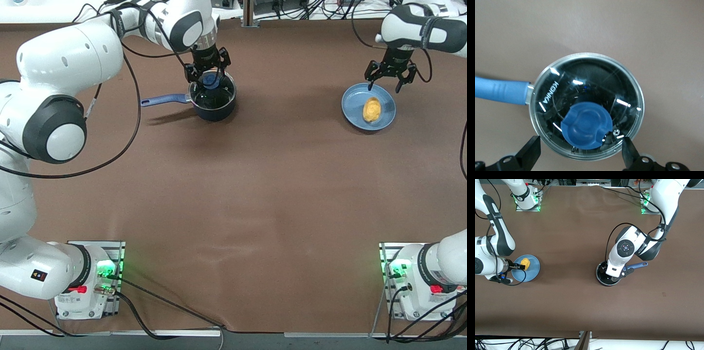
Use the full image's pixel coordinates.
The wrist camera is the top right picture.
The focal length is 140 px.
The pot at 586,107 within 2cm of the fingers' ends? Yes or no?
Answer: no
